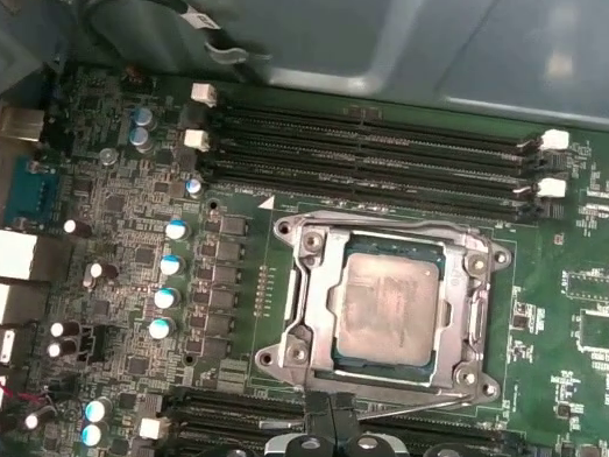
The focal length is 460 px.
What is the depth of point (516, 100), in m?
0.194
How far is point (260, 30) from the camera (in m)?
0.174
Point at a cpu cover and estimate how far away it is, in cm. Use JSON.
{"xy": [310, 301], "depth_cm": 19.1}
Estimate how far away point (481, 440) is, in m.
0.186
